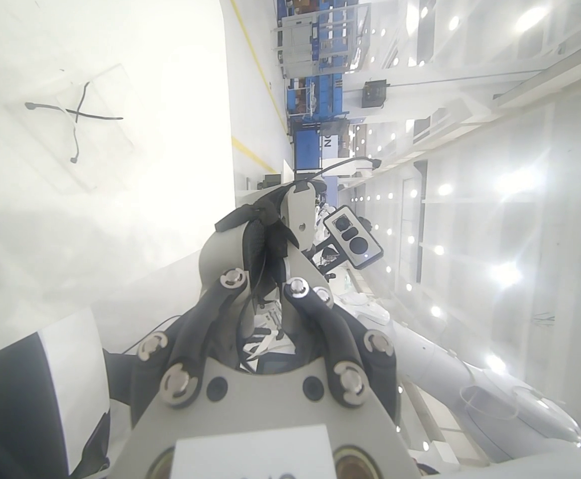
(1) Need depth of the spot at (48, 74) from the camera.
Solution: 0.17 m
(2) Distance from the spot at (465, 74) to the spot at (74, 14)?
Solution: 6.23 m
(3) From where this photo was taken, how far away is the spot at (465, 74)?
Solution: 4.42 m
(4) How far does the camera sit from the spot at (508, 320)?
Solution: 3.97 m
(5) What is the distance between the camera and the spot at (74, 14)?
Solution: 0.19 m
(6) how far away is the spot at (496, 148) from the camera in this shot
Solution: 4.31 m
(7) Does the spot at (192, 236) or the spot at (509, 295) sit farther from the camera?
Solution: The spot at (509, 295)
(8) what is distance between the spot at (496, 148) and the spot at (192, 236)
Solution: 5.74 m
